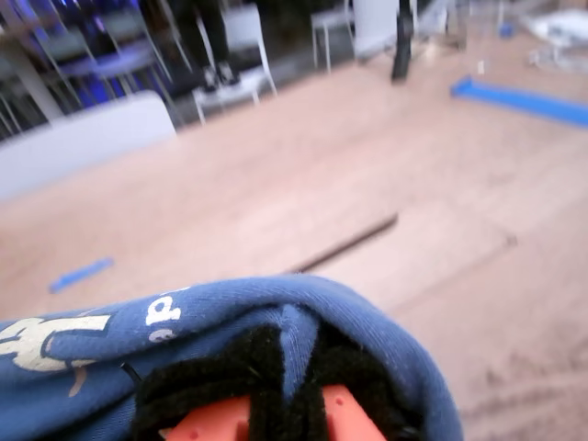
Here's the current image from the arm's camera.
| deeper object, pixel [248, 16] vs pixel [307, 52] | Pixel [307, 52] |
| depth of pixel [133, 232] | 41 cm |
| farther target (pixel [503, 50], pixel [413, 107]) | Pixel [503, 50] |
